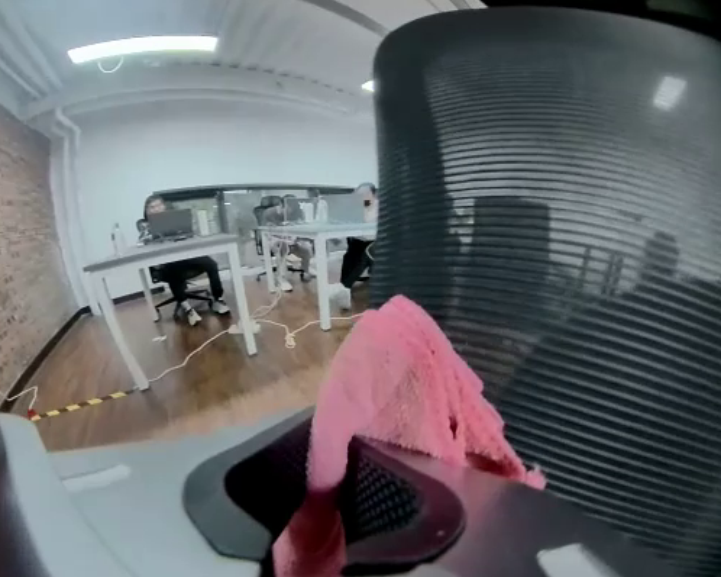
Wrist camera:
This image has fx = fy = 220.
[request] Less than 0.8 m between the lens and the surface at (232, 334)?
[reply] no
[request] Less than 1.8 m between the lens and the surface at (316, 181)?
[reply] no
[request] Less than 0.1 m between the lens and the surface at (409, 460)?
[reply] yes
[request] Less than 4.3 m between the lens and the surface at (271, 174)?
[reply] yes
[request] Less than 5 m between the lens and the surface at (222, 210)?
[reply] yes
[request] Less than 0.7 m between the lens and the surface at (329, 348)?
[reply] no
